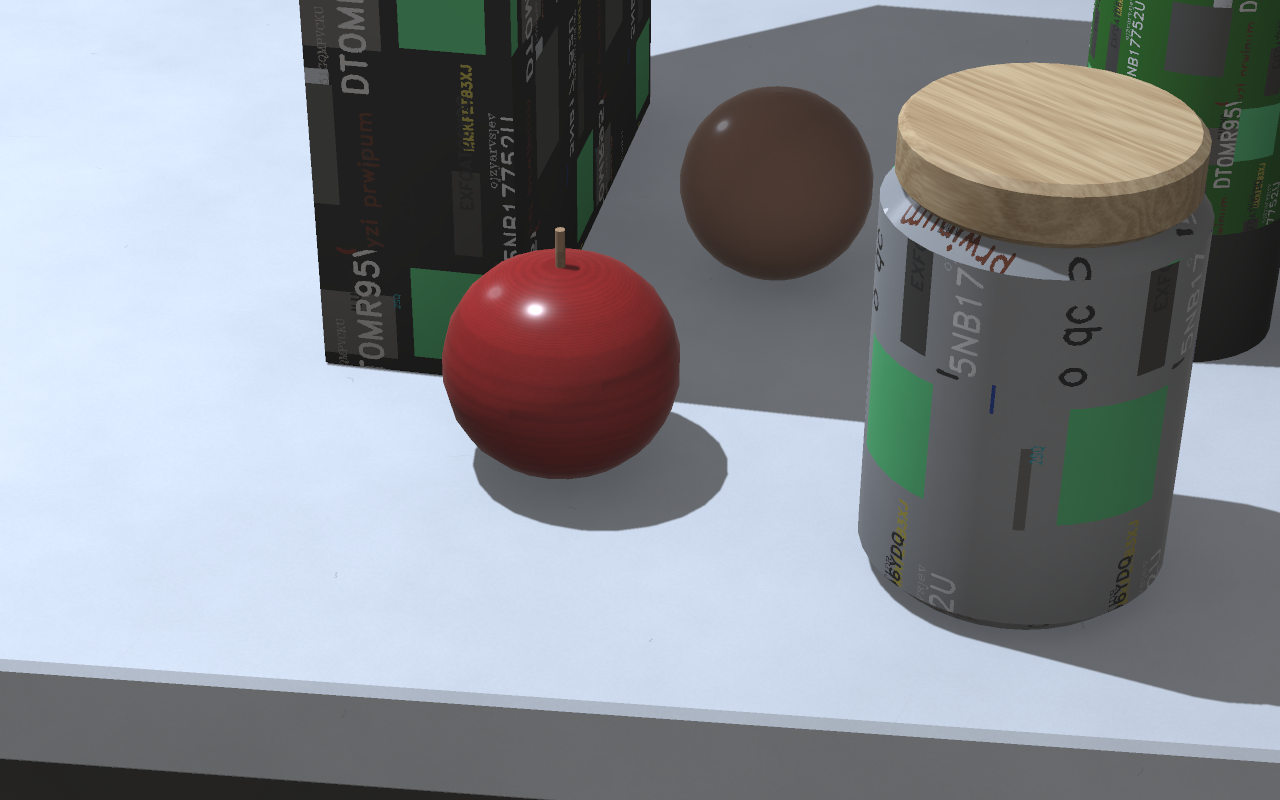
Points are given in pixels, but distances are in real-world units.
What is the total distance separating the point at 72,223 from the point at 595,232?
0.532 ft

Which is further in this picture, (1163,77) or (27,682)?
(1163,77)

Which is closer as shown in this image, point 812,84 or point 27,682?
point 27,682

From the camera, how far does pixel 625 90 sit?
2.462 feet

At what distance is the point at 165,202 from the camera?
73.3cm

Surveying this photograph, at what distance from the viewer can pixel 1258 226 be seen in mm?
634

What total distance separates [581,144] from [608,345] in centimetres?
13.8

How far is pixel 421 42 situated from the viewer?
591 mm

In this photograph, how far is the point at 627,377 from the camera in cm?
56.8

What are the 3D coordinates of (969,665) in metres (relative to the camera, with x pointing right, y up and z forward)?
(0.076, -0.061, 0.533)

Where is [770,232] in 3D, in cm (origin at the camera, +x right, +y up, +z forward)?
(3.7, 4.8, 65.9)

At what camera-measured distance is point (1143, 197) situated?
48.6 cm

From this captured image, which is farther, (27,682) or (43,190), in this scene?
(43,190)

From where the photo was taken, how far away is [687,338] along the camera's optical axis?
0.66 m

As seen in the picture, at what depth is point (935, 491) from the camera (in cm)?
52.7

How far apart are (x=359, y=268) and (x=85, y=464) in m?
0.09

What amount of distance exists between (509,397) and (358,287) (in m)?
0.09

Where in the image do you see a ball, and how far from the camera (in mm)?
[776, 183], 654 mm
